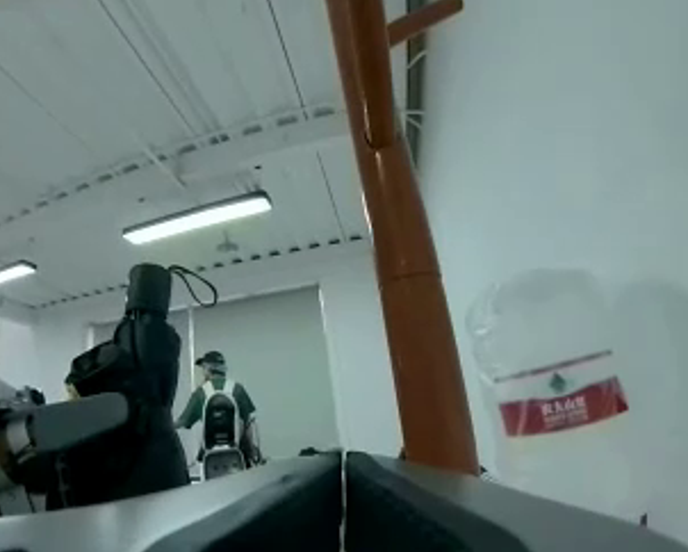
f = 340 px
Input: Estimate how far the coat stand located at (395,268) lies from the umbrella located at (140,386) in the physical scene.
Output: 0.210 meters
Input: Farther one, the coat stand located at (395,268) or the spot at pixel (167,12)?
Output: the spot at pixel (167,12)
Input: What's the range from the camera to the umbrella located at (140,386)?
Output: 0.232 meters
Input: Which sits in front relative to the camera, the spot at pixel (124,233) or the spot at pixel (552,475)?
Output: the spot at pixel (552,475)
